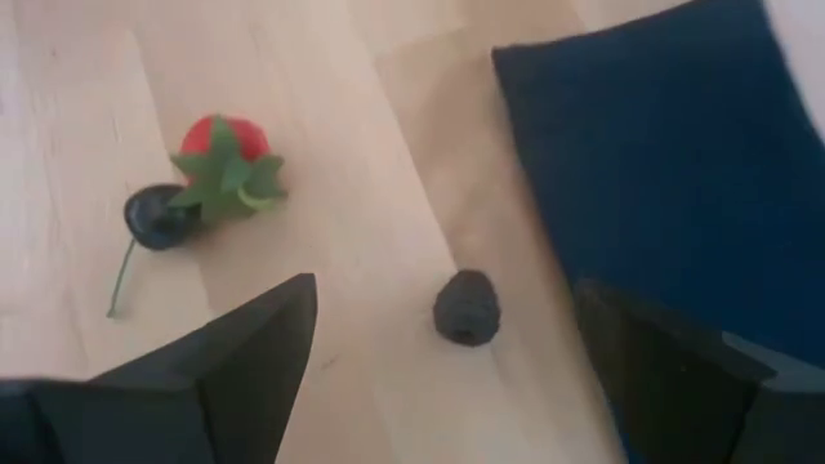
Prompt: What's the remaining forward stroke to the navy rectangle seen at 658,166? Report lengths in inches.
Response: 2 inches.

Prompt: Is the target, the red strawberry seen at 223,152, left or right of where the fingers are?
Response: Left.

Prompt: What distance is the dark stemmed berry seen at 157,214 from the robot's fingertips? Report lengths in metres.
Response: 0.10 metres.

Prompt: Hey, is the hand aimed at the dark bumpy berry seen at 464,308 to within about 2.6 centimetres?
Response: Yes.

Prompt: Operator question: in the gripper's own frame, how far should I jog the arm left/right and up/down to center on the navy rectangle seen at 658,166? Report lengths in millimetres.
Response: 79 millimetres right, then 25 millimetres up.

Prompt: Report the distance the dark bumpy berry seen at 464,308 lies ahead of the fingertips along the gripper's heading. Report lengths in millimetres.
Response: 21 millimetres.

